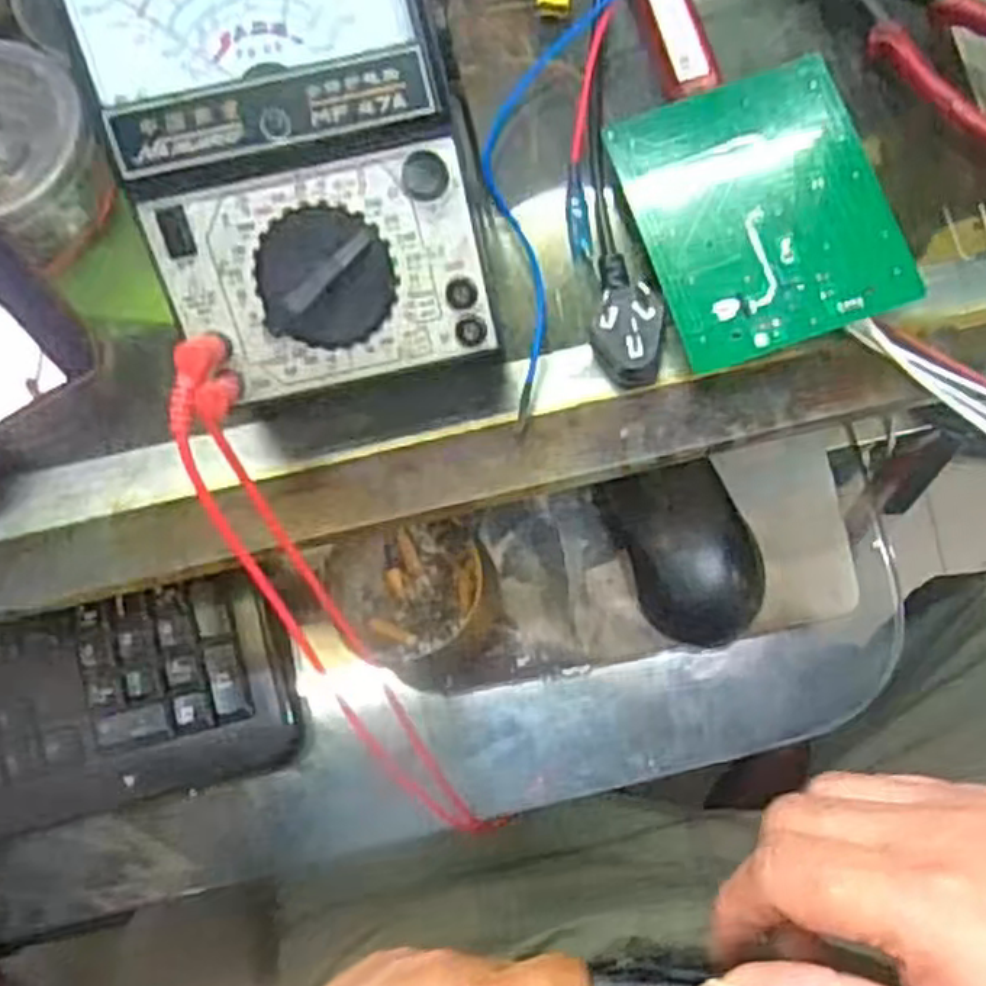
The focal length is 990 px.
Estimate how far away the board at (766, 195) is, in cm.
38.3
